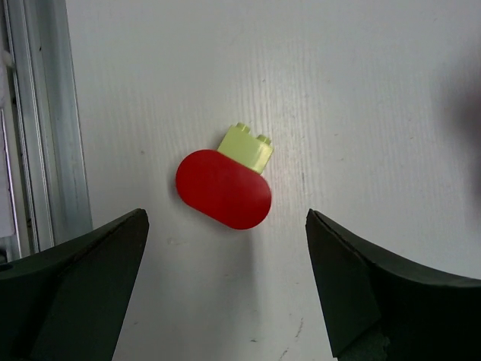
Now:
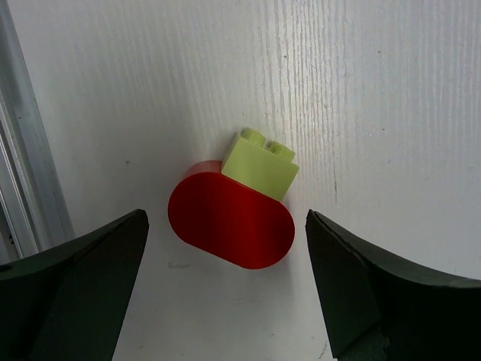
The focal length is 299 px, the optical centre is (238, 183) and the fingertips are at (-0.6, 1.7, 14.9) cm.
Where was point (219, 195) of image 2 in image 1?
[214, 167]
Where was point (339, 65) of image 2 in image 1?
[301, 89]
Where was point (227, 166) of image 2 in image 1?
[221, 145]
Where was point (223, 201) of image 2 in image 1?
[218, 171]
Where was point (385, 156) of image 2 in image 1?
[339, 154]
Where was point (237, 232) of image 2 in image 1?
[228, 196]
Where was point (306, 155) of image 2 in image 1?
[280, 151]
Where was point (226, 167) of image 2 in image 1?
[221, 146]
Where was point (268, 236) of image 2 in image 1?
[251, 201]
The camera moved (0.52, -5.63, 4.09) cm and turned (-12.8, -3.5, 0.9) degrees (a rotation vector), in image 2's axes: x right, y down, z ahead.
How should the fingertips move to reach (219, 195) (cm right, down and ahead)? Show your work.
In image 1: (214, 167)
Lens distortion: small
Without the rotation = (214, 167) rotated by (12.8, 3.5, -0.9) degrees = (231, 98)
Parallax in y = 98 - 195 = -97 px
Pixels from centre = 98 - 183 = -85 px
Depth = (focal length * move down - pixels from centre * move ahead) / parallax = (299 * (-5.63) - (-85) * 4.09) / (-97) = (-1683.37 - (-347.65)) / (-97) = -1335.72 / (-97) = 13.8 cm
Right of the camera = (x - centre x) * depth / focal length = (219 - 238) * 13.8 / 299 = -0.9 cm
Down from the camera = (y - centre y) * depth / focal length = (195 - 183) * 13.8 / 299 = 0.6 cm
Offset = (right, down, depth) - fingertips = (-0.9, 0.6, 13.8) - (-0.6, 1.7, 14.9) = (-0.3, -1.1, -1.1) cm
Between the fingers? maybe
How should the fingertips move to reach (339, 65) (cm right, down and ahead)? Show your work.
In image 1: (301, 89)
Lens distortion: small
Without the rotation = (301, 89) rotated by (12.8, 3.5, -0.9) degrees = (326, 5)
Parallax in y = 5 - 65 = -60 px
Pixels from centre = 5 - 183 = -178 px
Depth = (focal length * move down - pixels from centre * move ahead) / parallax = (299 * (-5.63) - (-178) * 4.09) / (-60) = (-1683.37 - (-728.02)) / (-60) = -955.35 / (-60) = 15.9 cm
Right of the camera = (x - centre x) * depth / focal length = (339 - 238) * 15.9 / 299 = 5.4 cm
Down from the camera = (y - centre y) * depth / focal length = (65 - 183) * 15.9 / 299 = -6.3 cm
Offset = (right, down, depth) - fingertips = (5.4, -6.3, 15.9) - (-0.6, 1.7, 14.9) = (6.0, -8.0, 1.0) cm
Between the fingers? no
